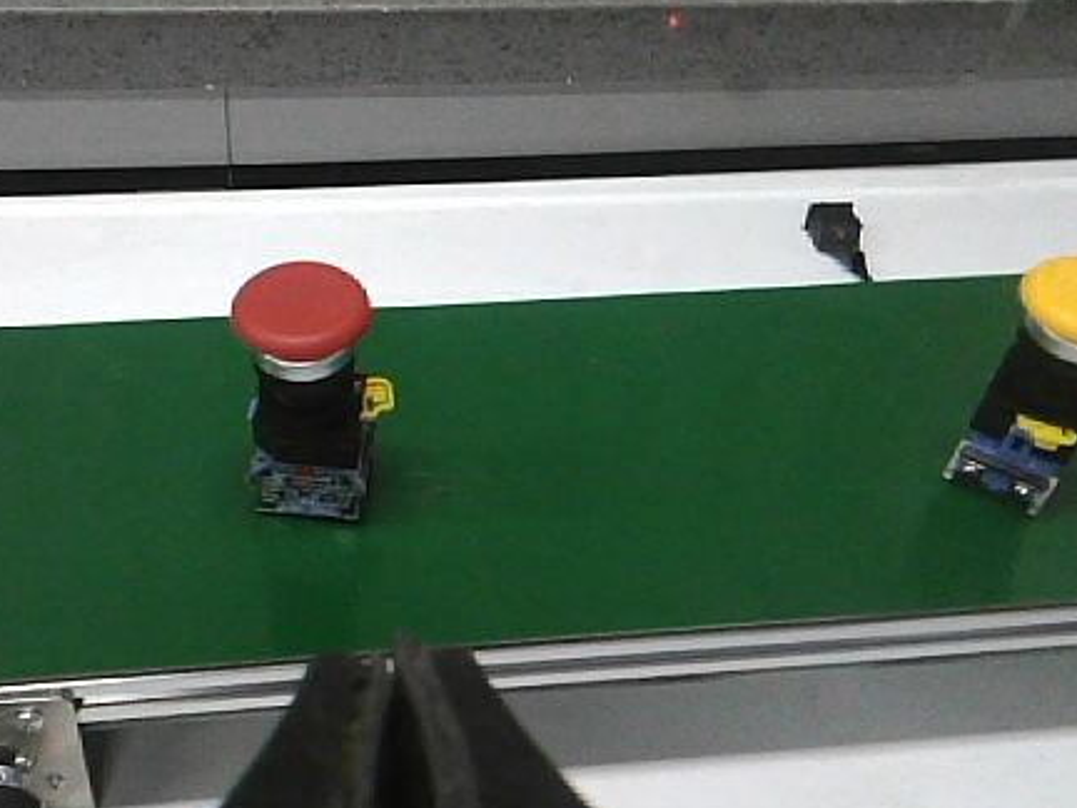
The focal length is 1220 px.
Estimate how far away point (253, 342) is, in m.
0.324
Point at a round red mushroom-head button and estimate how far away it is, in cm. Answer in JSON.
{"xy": [300, 307], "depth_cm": 32.8}
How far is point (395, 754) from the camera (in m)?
0.110
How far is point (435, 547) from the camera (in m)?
0.367
